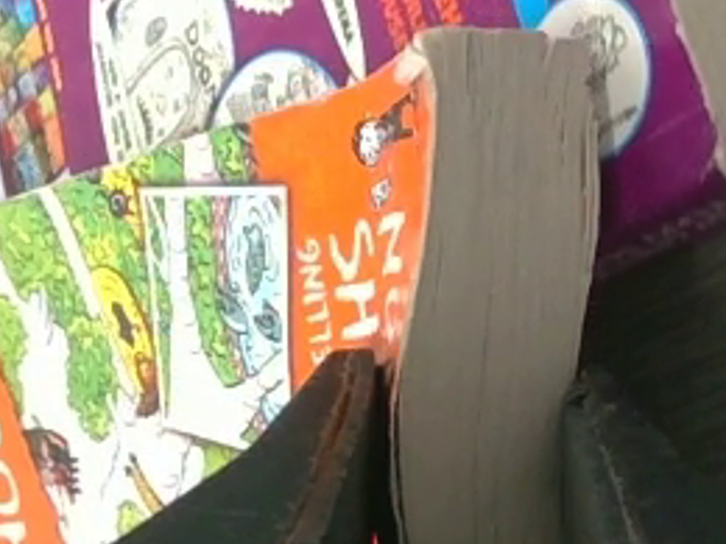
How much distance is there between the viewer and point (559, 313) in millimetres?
134

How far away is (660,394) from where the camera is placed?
176 millimetres

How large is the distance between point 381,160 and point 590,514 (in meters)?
0.050

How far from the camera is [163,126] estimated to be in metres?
0.244

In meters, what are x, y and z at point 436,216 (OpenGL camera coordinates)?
(0.008, 0.006, -0.130)

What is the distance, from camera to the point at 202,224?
0.163 m

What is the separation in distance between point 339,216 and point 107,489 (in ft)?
0.260

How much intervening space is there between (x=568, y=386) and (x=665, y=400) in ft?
0.160

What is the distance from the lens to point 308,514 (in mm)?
95

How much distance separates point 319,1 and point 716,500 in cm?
12.6

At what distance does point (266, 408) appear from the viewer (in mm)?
161

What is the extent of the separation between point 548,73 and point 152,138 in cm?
12.8

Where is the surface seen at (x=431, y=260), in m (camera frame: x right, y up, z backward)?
(0.008, 0.001, -0.129)

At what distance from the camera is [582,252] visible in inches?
5.32

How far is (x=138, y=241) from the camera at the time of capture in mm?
175

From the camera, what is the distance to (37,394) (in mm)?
209

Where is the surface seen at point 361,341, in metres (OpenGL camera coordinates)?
(0.000, -0.008, -0.142)
